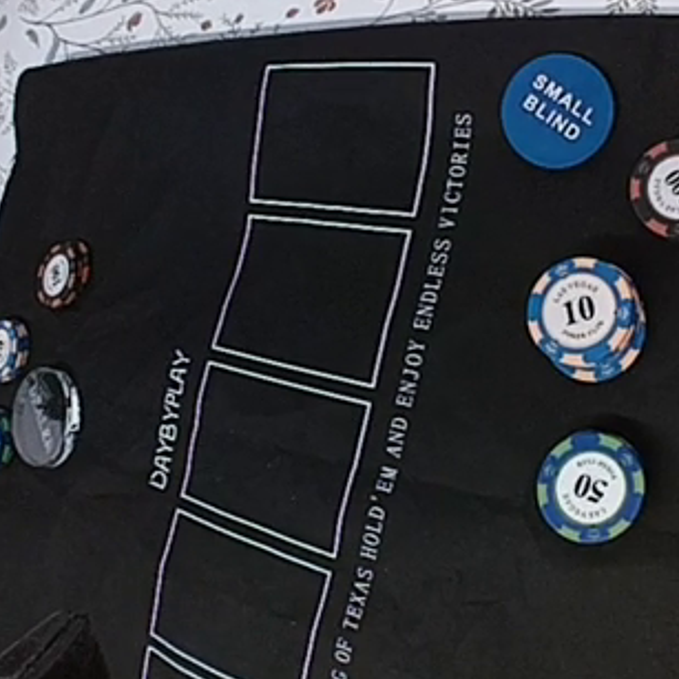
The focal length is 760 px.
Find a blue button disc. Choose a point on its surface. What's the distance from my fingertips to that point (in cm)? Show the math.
Where the fingertips would meet: pixel (419, 659), depth ≈ 9.3 cm
Blue button disc: pixel (556, 111), depth ≈ 30.4 cm
Forward = object depth − fingertip depth = 30.4 − 9.3 = 21.1 cm
Right of the fingertips ≈ 5.9 cm
Down from the fingertips ≈ -11.9 cm
Total distance = √(forward² + right² + down²) = √(21.1² + 5.9² + (-11.9)²) = 24.9 cm
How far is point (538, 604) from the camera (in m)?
0.264
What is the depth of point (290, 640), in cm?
30.6
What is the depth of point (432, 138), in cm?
33.4
